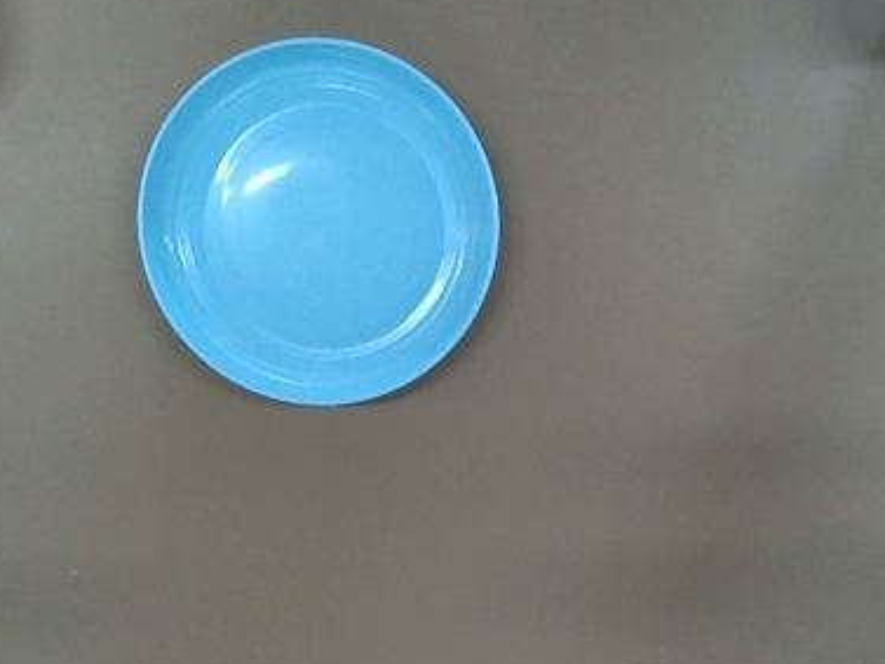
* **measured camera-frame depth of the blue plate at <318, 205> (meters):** 0.516
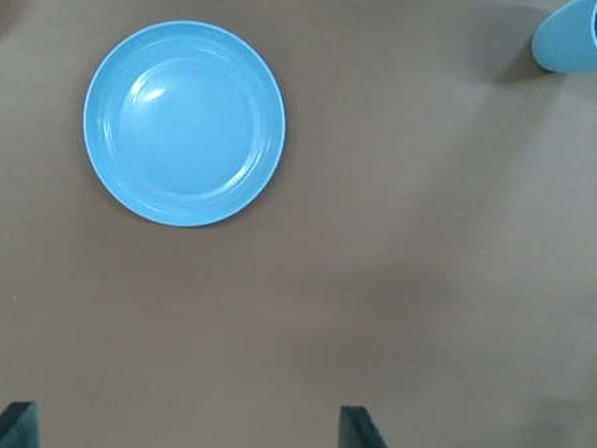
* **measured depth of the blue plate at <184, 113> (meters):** 0.521
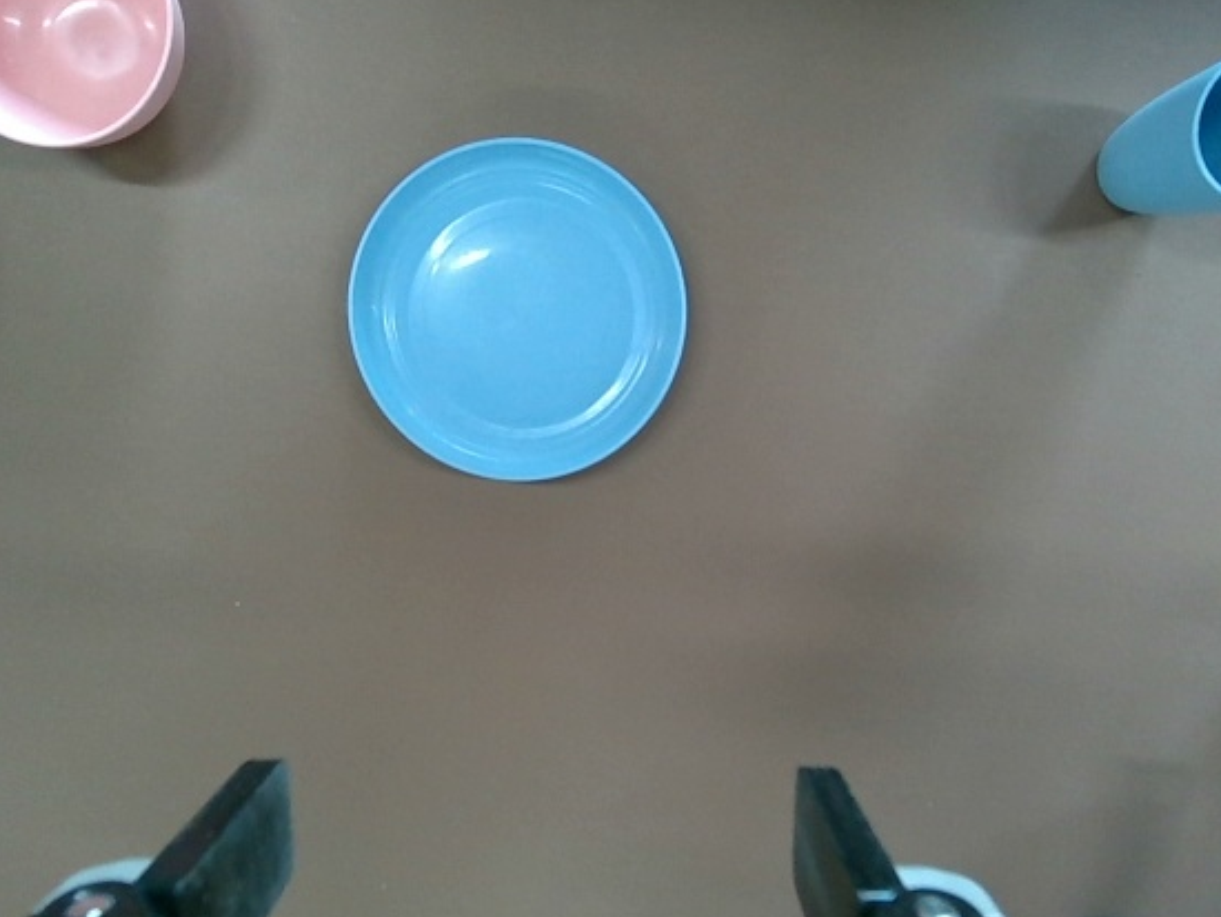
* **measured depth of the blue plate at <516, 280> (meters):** 0.520
